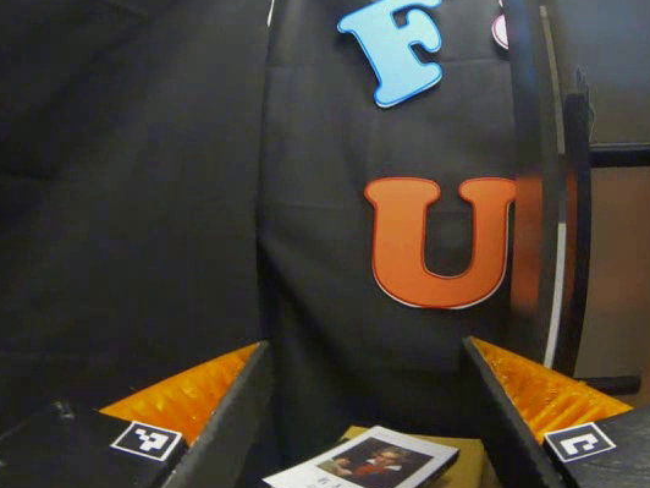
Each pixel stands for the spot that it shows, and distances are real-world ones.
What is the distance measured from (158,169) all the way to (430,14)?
0.774 metres

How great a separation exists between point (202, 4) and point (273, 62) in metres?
0.276

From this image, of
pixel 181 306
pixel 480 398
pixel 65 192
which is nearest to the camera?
pixel 480 398

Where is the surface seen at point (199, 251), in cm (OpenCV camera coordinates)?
(-25.4, 2.4, 76.8)

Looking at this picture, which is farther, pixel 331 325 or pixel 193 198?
pixel 331 325

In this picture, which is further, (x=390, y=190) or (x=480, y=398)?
(x=390, y=190)

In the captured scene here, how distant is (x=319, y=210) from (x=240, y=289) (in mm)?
270

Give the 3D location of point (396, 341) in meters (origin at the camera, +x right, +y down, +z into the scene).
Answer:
(0.152, 0.254, 0.847)

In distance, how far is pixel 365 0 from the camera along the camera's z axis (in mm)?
858

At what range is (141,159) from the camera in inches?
24.94

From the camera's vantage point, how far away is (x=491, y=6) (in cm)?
73.5

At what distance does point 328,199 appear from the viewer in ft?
2.881

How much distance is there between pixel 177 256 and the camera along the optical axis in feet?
2.372

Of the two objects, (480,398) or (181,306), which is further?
(181,306)

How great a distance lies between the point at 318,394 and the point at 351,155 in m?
0.681

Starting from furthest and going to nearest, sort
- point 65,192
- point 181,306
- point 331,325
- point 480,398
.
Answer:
point 331,325 > point 181,306 > point 65,192 > point 480,398

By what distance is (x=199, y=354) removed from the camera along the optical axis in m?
0.769

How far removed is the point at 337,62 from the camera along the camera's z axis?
2.926 feet

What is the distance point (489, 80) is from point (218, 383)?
2.939 feet

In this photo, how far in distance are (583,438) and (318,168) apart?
33.56 inches

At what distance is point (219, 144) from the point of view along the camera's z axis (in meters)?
0.784

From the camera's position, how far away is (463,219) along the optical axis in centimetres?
79.9

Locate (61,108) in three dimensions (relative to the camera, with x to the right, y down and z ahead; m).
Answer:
(-0.434, -0.214, 0.488)
